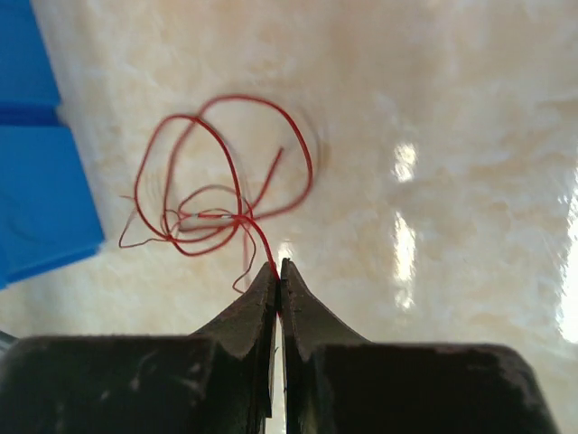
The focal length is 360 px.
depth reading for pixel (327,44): 22.7 centimetres
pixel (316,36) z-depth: 22.9 centimetres
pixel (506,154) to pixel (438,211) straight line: 4.8 centimetres
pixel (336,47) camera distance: 22.5 centimetres
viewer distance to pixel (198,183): 30.4 centimetres
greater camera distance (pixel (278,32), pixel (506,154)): Pixel (278,32)
